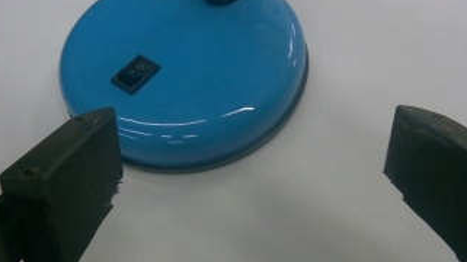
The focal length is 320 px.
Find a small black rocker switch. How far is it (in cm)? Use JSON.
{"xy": [137, 73], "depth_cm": 15.9}
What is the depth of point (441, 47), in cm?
19.0
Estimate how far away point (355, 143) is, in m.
0.161
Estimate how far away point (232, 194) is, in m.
0.151
